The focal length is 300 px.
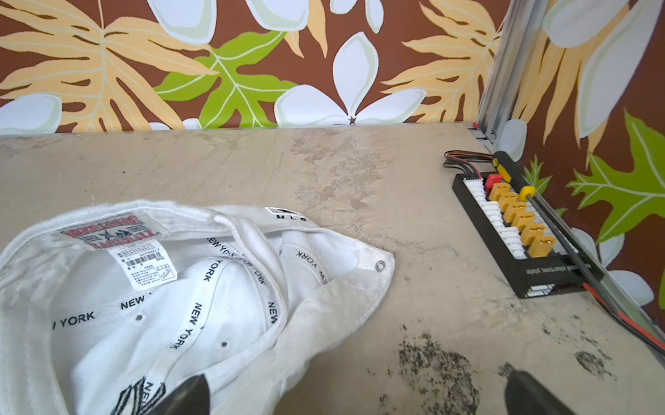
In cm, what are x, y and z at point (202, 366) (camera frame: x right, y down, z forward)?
(-7.8, 9.1, 18.8)

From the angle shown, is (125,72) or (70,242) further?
(125,72)

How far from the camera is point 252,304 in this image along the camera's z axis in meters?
0.206

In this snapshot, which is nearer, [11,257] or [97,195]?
[11,257]

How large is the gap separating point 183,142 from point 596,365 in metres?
0.458

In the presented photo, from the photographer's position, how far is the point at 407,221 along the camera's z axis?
291mm

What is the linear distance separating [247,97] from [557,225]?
1.340 feet

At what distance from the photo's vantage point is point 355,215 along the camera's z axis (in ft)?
0.978

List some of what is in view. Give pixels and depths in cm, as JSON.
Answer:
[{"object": "table", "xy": [393, 184], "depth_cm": 33.6}]

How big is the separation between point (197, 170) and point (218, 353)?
8.65 inches

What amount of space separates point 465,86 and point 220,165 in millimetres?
373

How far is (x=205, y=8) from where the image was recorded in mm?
386

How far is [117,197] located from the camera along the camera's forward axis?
0.323 meters

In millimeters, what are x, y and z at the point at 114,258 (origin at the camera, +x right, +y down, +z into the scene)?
(-137, 30, 204)

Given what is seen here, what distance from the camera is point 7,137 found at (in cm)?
41.3

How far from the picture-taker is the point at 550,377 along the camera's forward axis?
0.597ft

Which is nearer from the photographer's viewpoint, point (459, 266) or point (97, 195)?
point (459, 266)

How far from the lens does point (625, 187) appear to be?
11.01 inches
